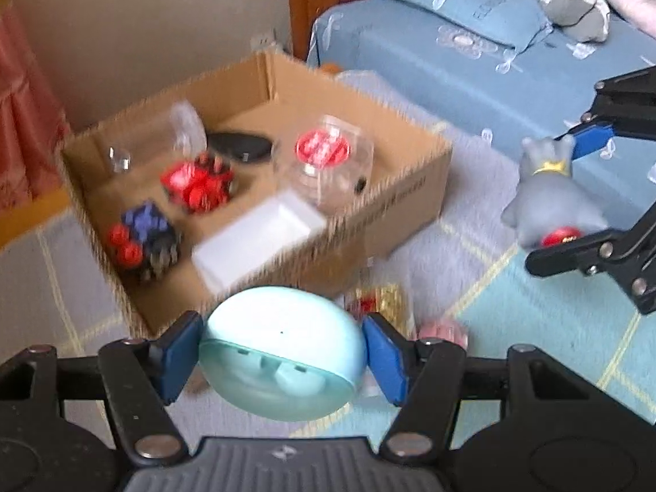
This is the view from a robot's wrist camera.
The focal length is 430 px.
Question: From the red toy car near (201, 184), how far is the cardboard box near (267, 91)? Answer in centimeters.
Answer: Estimated: 18.3 centimeters.

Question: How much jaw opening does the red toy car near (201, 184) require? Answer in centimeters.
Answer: Around 5.7 centimeters, I'd say.

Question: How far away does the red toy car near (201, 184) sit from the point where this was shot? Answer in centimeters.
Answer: I'd estimate 34.4 centimeters.

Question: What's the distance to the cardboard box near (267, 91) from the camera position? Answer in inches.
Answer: 18.7 inches.

